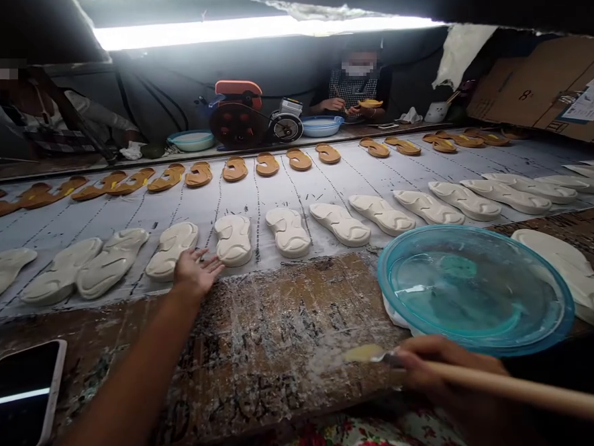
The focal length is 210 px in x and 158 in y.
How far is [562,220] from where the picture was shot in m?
0.511

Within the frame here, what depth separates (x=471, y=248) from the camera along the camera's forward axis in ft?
1.201

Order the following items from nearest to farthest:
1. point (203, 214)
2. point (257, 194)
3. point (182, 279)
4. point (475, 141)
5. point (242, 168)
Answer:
point (182, 279)
point (203, 214)
point (257, 194)
point (242, 168)
point (475, 141)

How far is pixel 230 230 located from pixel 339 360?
40.8cm

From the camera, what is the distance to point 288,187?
750 mm

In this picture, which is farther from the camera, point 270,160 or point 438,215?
point 270,160

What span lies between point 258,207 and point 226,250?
238 mm

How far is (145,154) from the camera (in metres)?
1.010

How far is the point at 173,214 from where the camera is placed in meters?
0.662

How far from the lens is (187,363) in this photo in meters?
0.297

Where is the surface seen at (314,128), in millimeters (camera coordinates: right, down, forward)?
(87, -621, 1079)

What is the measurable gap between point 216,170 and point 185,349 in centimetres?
79.4

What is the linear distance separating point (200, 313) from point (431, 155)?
108.8cm

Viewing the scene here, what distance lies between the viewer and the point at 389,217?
541 mm

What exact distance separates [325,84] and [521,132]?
0.997 m

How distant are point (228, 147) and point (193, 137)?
0.227m

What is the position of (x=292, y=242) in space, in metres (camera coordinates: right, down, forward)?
(-0.010, 0.057, 0.472)

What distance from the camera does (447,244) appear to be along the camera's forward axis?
15.12 inches

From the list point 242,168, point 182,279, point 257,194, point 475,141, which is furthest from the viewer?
point 475,141

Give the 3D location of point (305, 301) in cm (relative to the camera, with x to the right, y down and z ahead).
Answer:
(1.4, 17.7, 36.0)

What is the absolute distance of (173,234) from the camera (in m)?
0.547

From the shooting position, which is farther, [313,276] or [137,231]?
[137,231]

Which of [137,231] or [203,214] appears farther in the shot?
[203,214]
